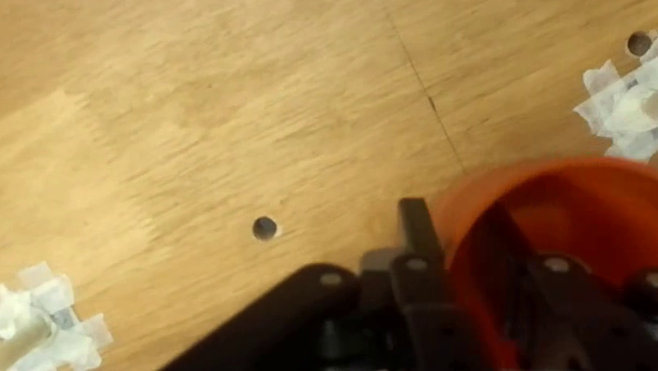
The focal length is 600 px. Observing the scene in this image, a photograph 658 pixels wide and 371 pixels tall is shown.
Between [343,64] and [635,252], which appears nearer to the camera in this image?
[635,252]

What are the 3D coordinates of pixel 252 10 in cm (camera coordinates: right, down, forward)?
(-2.8, -6.5, 22.2)

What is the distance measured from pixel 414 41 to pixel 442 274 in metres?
0.12

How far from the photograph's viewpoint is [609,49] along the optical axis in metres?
0.22

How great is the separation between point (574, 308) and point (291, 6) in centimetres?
15.7

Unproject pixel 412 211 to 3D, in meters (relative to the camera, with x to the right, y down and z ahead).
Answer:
(0.022, 0.007, 0.156)

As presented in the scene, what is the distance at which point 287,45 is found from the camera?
22.4 centimetres

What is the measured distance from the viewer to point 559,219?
0.719ft

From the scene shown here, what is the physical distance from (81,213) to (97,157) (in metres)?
0.02

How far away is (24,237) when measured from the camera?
0.784 ft

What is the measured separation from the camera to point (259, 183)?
0.763 ft

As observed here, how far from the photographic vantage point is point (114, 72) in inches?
8.94

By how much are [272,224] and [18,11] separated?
12.4cm

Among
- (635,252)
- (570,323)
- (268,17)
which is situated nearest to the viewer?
(570,323)

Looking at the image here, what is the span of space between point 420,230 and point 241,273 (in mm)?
111

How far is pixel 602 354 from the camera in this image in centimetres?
9.2

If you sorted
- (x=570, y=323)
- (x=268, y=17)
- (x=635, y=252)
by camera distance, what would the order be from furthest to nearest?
1. (x=268, y=17)
2. (x=635, y=252)
3. (x=570, y=323)

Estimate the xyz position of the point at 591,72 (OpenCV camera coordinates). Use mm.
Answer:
(98, -42, 222)

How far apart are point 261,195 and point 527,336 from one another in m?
0.13

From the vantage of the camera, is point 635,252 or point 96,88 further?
point 96,88

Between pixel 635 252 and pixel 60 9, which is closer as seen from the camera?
pixel 635 252

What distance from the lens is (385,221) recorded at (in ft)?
0.77

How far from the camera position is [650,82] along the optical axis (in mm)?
221
